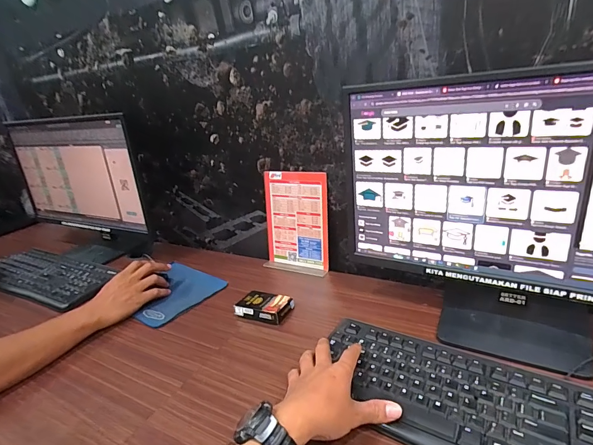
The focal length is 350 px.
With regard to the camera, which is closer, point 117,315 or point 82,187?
point 117,315

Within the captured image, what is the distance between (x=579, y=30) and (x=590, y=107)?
0.475 feet

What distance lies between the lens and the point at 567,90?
1.301 feet

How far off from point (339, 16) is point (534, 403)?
614mm

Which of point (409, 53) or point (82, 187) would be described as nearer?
point (409, 53)

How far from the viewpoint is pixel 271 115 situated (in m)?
0.72

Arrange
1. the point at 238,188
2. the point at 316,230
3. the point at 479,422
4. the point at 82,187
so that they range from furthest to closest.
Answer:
the point at 82,187
the point at 238,188
the point at 316,230
the point at 479,422

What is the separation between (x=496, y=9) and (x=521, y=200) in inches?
10.60

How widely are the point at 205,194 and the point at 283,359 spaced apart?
51.0cm

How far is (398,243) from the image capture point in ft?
1.86

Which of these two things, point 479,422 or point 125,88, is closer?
point 479,422

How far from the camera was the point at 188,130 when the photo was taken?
849 millimetres

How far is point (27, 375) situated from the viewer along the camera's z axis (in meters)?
0.54

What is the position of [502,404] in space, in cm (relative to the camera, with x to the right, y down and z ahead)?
(23.1, 20.3, 39.2)

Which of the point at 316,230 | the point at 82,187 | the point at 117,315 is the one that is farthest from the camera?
the point at 82,187

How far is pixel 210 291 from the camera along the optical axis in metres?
0.72

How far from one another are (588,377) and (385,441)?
274mm

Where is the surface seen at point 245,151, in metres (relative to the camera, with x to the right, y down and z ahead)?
(-0.115, -0.160, 0.791)

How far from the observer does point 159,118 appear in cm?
88.6

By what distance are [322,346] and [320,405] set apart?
114 mm

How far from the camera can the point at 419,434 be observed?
376 mm

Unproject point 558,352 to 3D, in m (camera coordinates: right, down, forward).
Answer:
(0.353, 0.175, 0.471)

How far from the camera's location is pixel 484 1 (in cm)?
48.9
